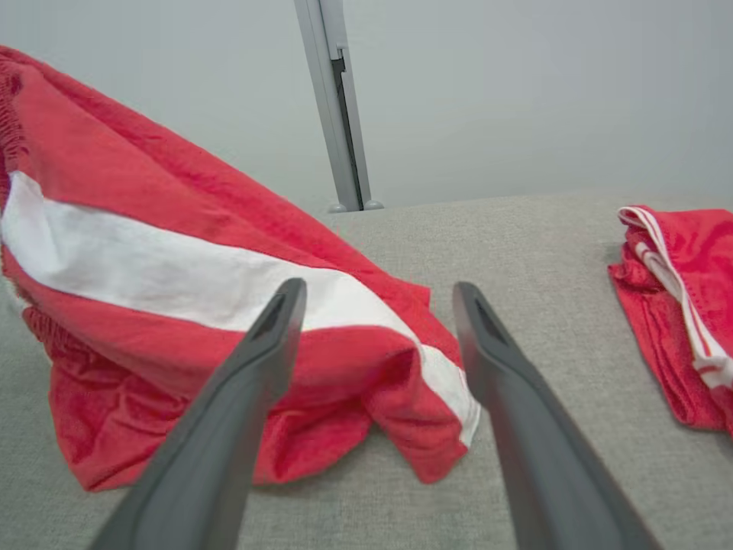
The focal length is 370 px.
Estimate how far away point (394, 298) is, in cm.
21.0
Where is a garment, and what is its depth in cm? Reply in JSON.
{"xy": [187, 251], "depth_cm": 16.3}
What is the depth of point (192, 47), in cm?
56.5
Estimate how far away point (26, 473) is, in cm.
18.8
